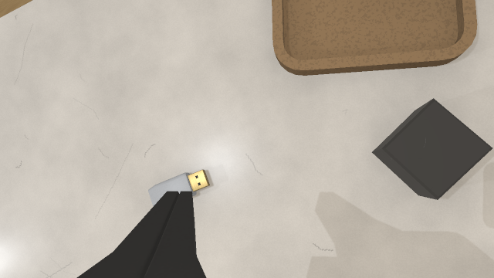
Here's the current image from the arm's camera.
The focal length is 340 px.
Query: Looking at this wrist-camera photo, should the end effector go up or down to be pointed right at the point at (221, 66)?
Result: up
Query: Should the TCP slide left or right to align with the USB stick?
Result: left
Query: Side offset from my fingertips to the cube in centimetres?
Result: 11.9 cm to the right
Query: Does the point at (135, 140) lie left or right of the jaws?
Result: left
